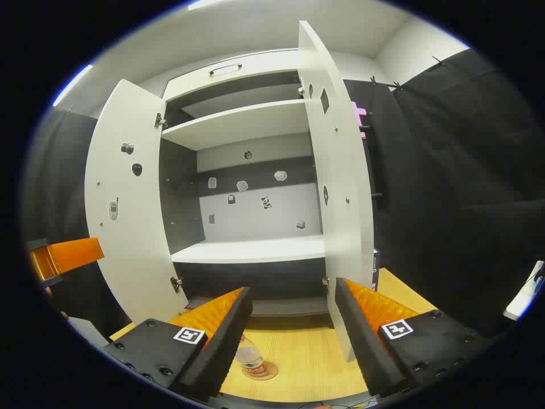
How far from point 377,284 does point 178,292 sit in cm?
66.6

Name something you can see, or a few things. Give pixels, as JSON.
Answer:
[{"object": "bottle", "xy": [251, 357]}]

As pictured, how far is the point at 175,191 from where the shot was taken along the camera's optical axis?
57.9cm

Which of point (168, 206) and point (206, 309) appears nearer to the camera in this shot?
point (206, 309)

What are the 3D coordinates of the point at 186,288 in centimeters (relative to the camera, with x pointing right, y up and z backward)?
(-29.9, -31.7, -50.4)

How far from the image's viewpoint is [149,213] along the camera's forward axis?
1.339ft

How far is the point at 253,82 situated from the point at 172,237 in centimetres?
63.7

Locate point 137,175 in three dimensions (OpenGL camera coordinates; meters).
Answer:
(-0.353, 0.087, -0.367)

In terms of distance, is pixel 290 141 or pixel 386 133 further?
pixel 386 133

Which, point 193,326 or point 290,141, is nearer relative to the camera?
point 193,326

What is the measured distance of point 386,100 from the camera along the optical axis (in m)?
0.878

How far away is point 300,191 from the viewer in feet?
2.422

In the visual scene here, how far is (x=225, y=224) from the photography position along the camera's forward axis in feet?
2.510

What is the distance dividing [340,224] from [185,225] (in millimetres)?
563

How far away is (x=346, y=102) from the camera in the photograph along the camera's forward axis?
167mm

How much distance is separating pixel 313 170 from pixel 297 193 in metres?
0.134

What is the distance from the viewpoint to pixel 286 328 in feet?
1.652

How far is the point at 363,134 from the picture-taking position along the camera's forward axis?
0.892 m
